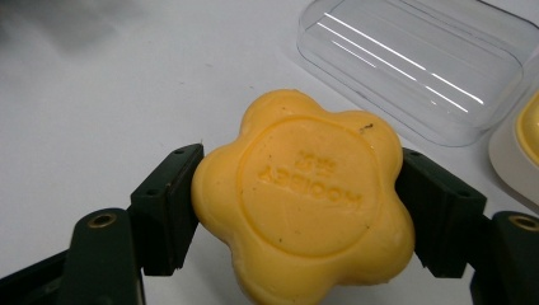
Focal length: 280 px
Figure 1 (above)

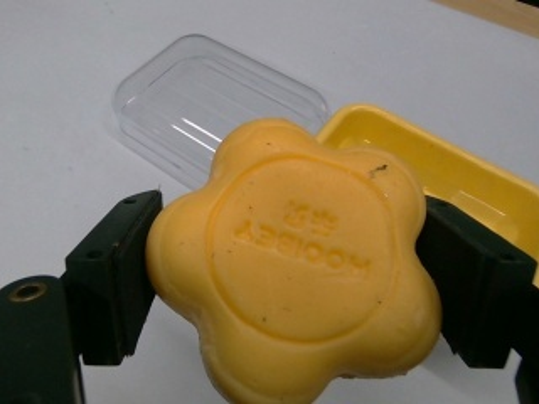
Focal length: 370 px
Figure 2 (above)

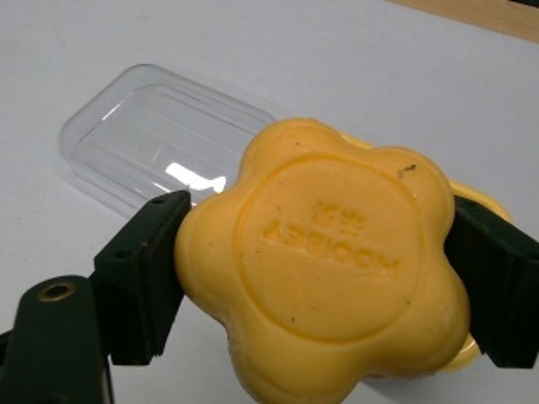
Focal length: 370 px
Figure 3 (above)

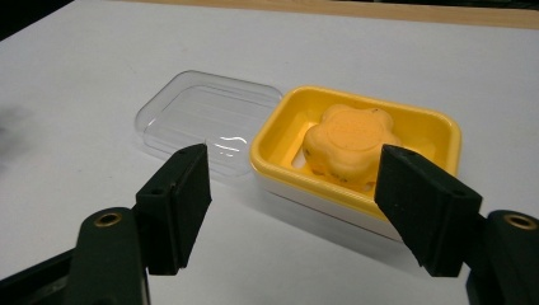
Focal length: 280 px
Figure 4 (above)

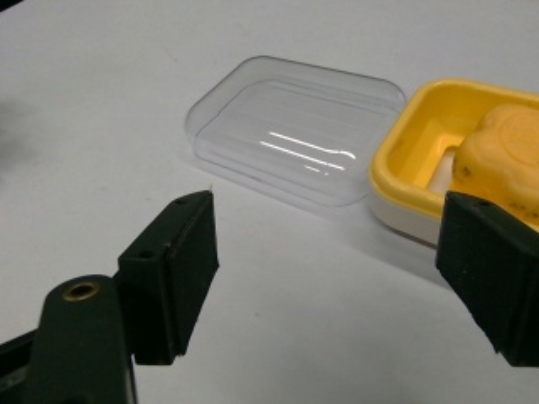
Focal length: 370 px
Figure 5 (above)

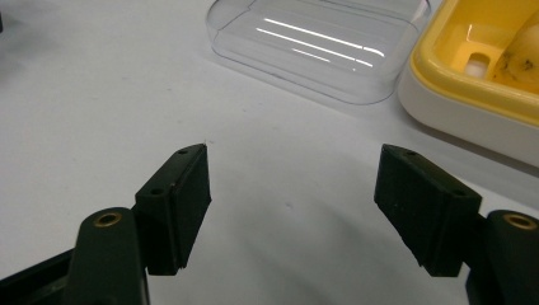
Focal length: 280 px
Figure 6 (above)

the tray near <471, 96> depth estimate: 11.1 cm
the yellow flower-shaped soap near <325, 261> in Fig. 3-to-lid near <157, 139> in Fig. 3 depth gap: 19.4 cm
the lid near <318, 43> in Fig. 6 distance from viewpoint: 18.8 cm
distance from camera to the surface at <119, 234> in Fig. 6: 5.9 cm
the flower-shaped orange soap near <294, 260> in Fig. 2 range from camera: 6.1 cm
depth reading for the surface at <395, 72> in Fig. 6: 16.6 cm
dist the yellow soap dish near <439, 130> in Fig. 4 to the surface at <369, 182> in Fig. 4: 6.7 cm
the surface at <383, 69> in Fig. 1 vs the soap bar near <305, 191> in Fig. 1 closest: The soap bar near <305, 191> in Fig. 1
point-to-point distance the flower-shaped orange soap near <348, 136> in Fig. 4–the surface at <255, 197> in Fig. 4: 8.3 cm
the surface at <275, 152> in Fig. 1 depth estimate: 6.4 cm
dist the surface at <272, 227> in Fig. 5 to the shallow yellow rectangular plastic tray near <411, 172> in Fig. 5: 8.0 cm
